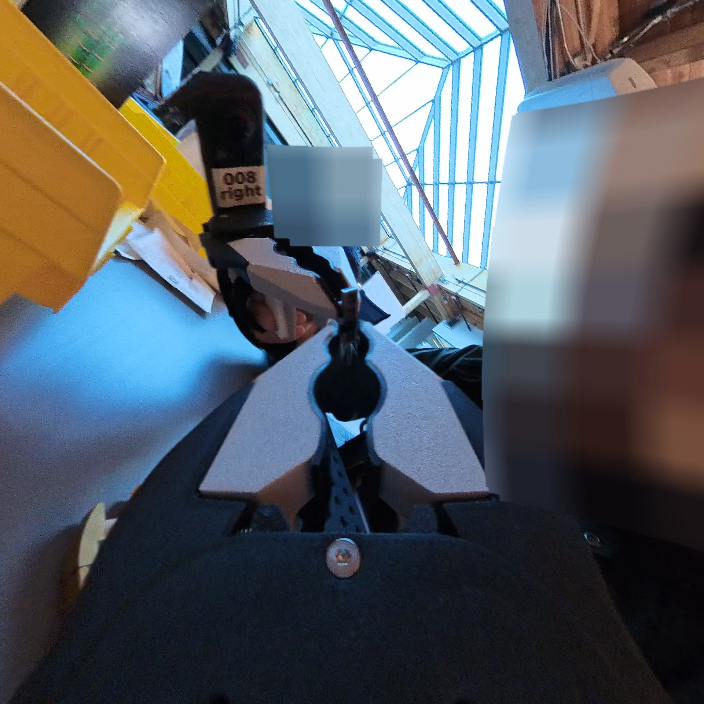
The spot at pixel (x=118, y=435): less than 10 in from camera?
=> yes
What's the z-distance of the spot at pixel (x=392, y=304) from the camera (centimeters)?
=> 449.7 cm
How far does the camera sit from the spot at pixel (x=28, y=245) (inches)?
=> 5.3 in
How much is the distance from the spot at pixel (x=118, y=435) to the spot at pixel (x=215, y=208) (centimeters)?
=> 17.8 cm
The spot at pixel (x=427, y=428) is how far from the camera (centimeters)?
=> 7.9 cm
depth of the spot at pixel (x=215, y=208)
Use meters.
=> 0.237 m
